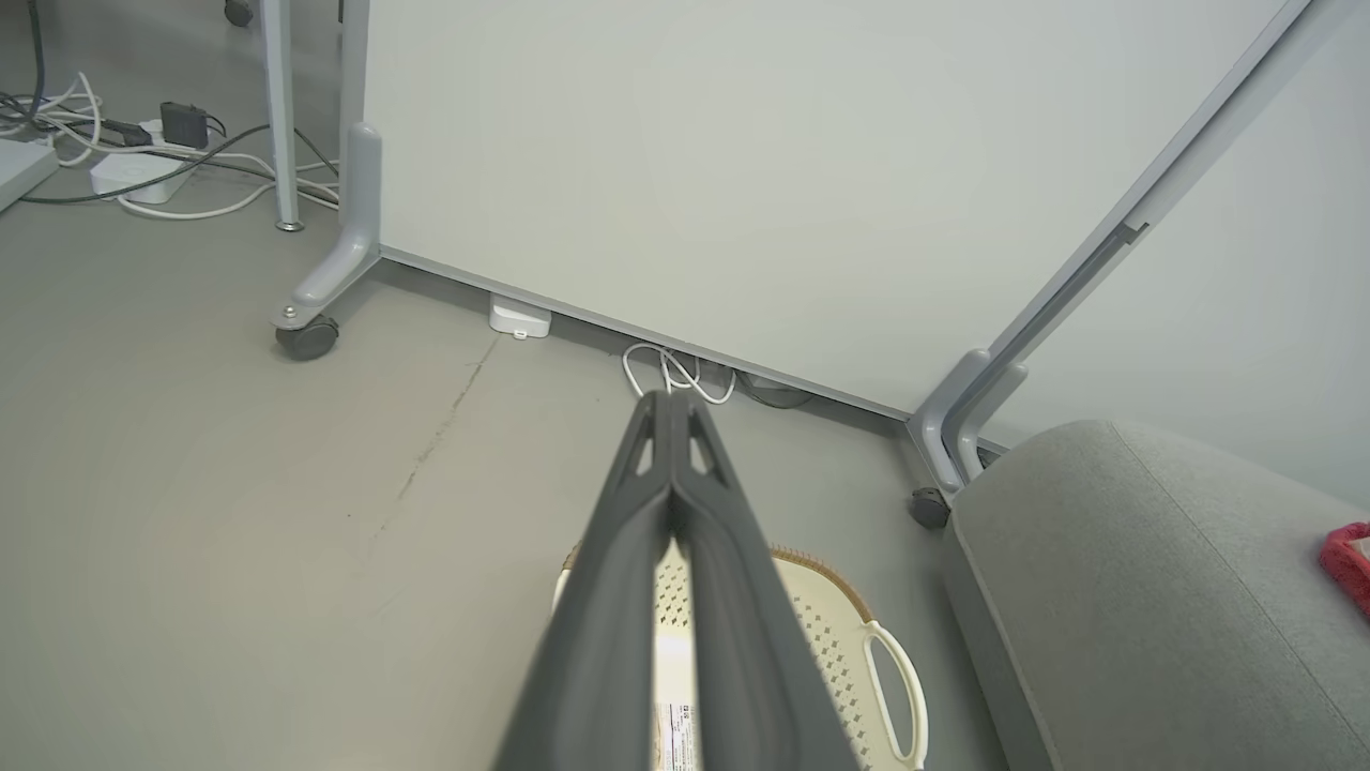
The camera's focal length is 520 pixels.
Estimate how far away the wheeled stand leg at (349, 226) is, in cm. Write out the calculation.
Actual span ≈ 29.0 cm
Opposite edges: (297, 357), (380, 152)
Apparent span = sqrt((380 - 297)^2 + (357 - 152)^2) = 221 px
Depth = focal length * actual span / apparent span = 520 * 29.0 / 221 = 68.2 cm
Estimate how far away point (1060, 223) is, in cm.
71.5
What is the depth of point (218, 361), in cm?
61.0
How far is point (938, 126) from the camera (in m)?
0.646
